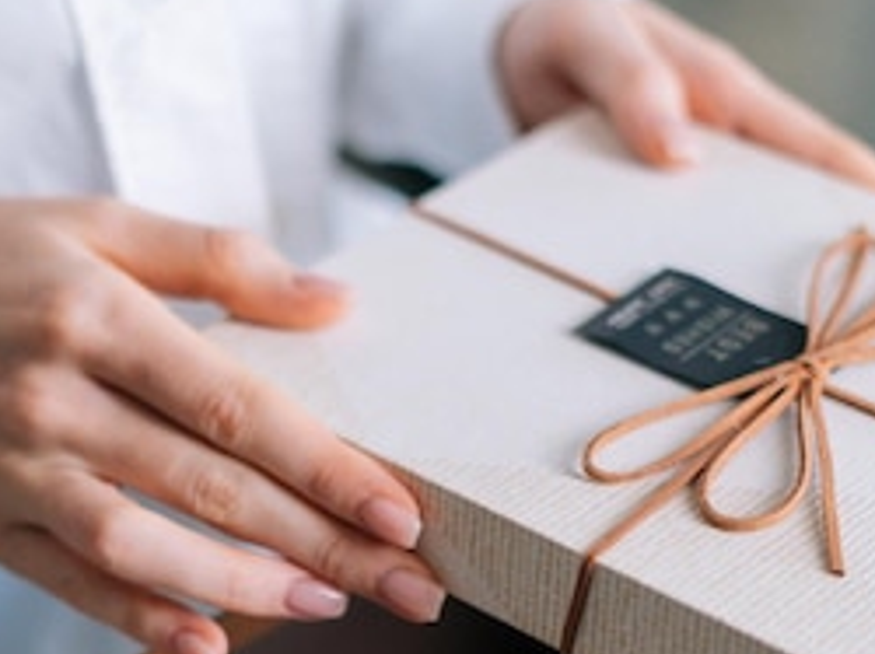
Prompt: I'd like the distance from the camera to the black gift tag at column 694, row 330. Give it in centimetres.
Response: 87.0 cm

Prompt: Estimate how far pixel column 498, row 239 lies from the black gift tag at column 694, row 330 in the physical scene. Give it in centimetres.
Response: 7.5 cm

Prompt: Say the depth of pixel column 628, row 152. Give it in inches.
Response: 38.3 in

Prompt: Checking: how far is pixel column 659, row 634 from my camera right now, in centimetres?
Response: 78.7 cm

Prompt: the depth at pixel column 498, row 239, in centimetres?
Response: 92.0 cm

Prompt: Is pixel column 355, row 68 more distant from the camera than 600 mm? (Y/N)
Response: Y

